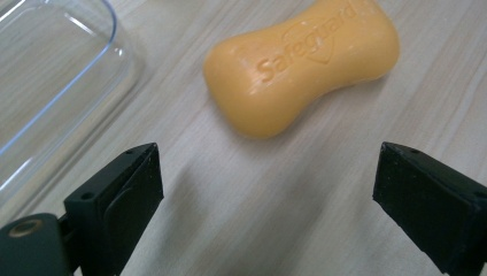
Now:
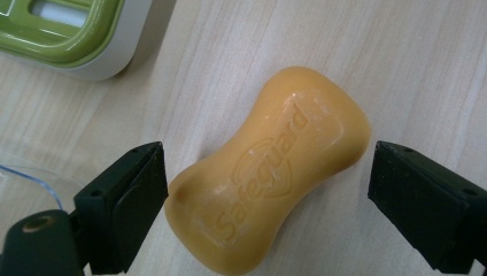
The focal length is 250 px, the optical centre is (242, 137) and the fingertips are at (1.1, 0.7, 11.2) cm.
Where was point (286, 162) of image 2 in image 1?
[331, 38]
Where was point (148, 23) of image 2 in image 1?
out of view
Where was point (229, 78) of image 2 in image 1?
out of view
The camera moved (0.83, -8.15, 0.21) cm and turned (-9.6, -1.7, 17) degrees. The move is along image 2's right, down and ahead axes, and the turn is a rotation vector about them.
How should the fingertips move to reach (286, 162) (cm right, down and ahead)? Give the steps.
Match in image 1: (331, 38)
Lens distortion: small
Corrected for the turn = (331, 38) rotated by (9.6, 1.7, -17) degrees = (305, -41)
Parallax in y = -41 - 162 = -203 px
Pixels from centre = -41 - 137 = -178 px
Depth = (focal length * move down - pixels from centre * move ahead) / parallax = (250 * (-8.15) - (-178) * 0.21) / (-203) = (-2037.5 - (-37.38)) / (-203) = -2000.12 / (-203) = 9.9 cm
Right of the camera = (x - centre x) * depth / focal length = (286 - 242) * 9.9 / 250 = 1.7 cm
Down from the camera = (y - centre y) * depth / focal length = (162 - 137) * 9.9 / 250 = 1.0 cm
From the fingertips = (right, down, depth) - fingertips = (1.7, 1.0, 9.9) - (1.1, 0.7, 11.2) = (0.6, 0.3, -1.3) cm
If I closed now, would that point be between the fingertips? yes
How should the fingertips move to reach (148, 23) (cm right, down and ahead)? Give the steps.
Match in image 1: out of view, so can't triangulate
Depth by eye ≈ 13.7 cm
Right of the camera = (x - centre x) * depth / focal length = (148 - 242) * 13.7 / 250 = -5.2 cm
Down from the camera = (y - centre y) * depth / focal length = (23 - 137) * 13.7 / 250 = -6.2 cm
From the fingertips = (right, down, depth) - fingertips = (-5.2, -6.2, 13.7) - (1.1, 0.7, 11.2) = (-6.3, -6.9, 2.5) cm
If I closed now, would that point be between the fingertips? no
